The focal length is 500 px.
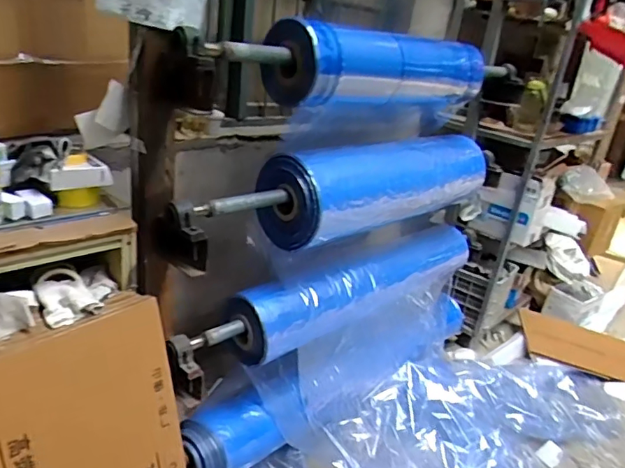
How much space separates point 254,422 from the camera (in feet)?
5.233

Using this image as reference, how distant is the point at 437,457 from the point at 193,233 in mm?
1390

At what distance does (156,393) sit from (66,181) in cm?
53.1

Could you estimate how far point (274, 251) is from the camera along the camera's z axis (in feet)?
5.186

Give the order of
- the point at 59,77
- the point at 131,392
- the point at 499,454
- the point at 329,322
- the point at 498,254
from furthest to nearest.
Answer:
1. the point at 498,254
2. the point at 499,454
3. the point at 329,322
4. the point at 59,77
5. the point at 131,392

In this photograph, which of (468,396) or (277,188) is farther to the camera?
(468,396)

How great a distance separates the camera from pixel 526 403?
2.219 metres

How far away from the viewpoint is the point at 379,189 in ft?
5.014

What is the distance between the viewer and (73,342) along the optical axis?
1041 mm

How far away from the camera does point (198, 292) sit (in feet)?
6.247

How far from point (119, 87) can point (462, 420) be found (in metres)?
1.751

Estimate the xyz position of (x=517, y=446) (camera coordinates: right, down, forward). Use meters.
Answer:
(0.839, 0.870, 2.059)

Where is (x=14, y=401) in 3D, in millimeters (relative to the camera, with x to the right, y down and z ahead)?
(-563, 317, 951)

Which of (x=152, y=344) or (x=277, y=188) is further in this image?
(x=277, y=188)

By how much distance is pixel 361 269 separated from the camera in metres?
1.772

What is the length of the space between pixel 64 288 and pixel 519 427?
1.867 metres

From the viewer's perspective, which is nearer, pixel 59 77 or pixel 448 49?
pixel 59 77

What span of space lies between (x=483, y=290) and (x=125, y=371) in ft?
6.462

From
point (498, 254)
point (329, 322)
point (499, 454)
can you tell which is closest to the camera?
point (329, 322)

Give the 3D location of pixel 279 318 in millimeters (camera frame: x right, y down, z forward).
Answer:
(-96, 246, 1462)

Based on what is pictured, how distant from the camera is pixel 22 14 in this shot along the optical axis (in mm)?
1251

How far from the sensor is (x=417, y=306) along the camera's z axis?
2223mm

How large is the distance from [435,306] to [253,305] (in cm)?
112.9
